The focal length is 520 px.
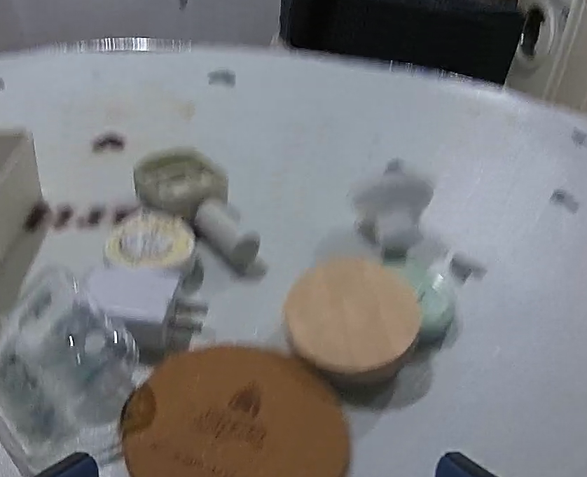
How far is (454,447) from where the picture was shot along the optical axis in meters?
0.220

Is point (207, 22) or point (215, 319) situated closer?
point (215, 319)

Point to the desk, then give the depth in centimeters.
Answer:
(576, 277), 33.9 centimeters

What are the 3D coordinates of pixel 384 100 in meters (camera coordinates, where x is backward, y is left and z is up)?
(-0.527, -0.095, 0.146)

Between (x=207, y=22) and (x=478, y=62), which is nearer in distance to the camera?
(x=478, y=62)

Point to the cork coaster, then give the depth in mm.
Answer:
(236,445), 202 mm

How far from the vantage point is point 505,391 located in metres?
0.249

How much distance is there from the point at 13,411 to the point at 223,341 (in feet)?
0.357

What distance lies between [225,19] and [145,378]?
106.9cm

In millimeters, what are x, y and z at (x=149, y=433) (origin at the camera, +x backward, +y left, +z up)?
(-201, 61, -81)

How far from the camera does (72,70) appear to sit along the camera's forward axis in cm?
52.5

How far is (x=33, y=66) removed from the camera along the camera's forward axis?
0.534 metres

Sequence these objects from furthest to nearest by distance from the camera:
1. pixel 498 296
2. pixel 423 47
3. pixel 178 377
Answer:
pixel 423 47 → pixel 498 296 → pixel 178 377

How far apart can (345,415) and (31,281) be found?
0.619 ft

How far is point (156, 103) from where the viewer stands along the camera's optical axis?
0.466 metres

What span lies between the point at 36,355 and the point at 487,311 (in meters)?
0.249

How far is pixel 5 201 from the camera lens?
0.270 meters

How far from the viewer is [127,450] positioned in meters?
0.195

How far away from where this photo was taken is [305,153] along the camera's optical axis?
41.4 centimetres
